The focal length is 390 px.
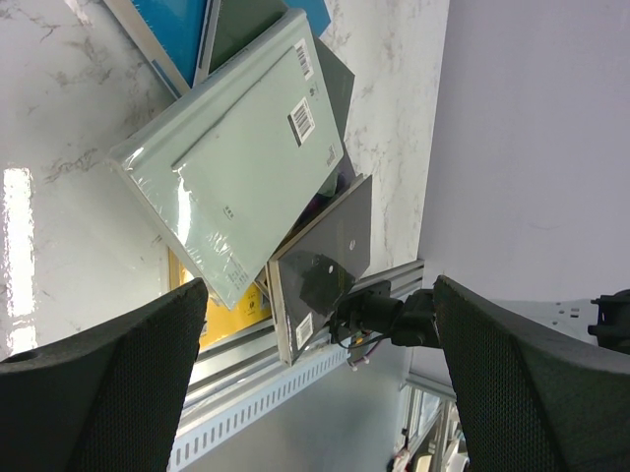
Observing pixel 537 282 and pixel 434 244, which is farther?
pixel 434 244

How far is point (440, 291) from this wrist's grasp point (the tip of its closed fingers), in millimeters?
46

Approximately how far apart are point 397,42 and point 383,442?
83.4 centimetres

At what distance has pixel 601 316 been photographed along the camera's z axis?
434mm

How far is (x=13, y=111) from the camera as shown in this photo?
0.231m

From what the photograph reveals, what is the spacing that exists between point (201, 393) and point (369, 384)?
17.49 inches

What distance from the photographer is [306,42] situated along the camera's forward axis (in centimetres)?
33.5

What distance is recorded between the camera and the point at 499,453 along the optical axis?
9.1 cm

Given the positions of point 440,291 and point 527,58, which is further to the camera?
point 527,58

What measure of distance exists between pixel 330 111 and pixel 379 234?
0.338 metres

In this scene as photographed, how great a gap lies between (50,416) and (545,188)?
866mm

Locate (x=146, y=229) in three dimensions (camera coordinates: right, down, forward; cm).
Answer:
(-14.3, -0.6, 31.6)

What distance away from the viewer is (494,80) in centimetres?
79.6

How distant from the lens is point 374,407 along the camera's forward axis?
0.798 m

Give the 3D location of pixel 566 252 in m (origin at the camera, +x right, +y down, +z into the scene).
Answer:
(0.485, 0.029, 0.754)

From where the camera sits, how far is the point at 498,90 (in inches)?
31.23

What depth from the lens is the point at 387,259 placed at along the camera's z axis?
28.96 inches

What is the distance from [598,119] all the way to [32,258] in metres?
0.871

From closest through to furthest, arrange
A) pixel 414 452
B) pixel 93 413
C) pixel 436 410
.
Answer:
pixel 93 413, pixel 414 452, pixel 436 410

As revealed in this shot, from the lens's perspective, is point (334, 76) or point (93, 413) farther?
point (334, 76)

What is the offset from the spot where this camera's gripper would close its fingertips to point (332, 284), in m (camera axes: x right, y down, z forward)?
(0.016, 0.040, 0.327)

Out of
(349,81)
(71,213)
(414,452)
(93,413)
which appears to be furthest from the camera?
(414,452)

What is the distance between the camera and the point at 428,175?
890 millimetres

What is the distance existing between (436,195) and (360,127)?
37.7 centimetres

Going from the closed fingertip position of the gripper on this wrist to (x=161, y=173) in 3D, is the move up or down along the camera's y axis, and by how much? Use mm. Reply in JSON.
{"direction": "up", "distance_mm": 58}

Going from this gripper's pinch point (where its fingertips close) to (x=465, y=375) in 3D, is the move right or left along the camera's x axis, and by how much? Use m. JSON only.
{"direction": "right", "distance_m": 0.044}

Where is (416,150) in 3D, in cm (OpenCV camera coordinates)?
(19.3, -17.4, 77.3)
